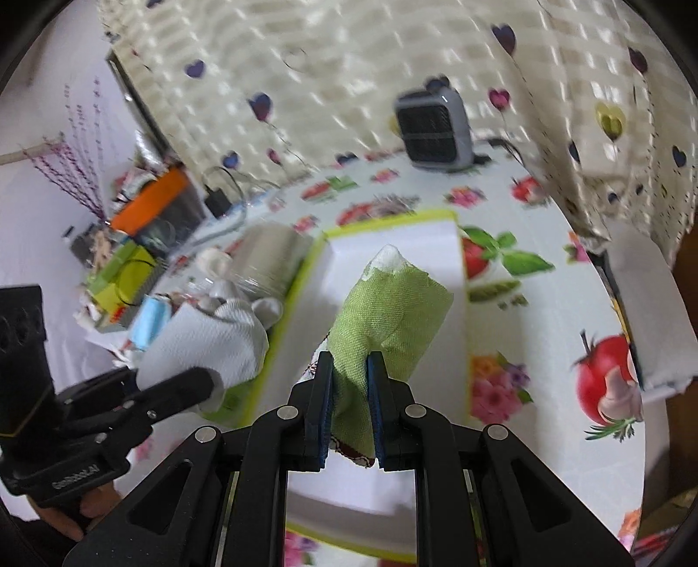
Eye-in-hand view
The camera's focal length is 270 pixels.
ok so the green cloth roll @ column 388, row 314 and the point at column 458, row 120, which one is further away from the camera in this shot point at column 458, row 120
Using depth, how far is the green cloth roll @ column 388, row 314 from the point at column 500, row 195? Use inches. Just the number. 10.7
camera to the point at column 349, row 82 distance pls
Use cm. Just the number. 39.7
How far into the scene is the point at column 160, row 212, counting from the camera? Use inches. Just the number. 24.0
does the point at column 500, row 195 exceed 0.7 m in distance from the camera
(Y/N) N.
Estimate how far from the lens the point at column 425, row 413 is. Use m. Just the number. 0.075
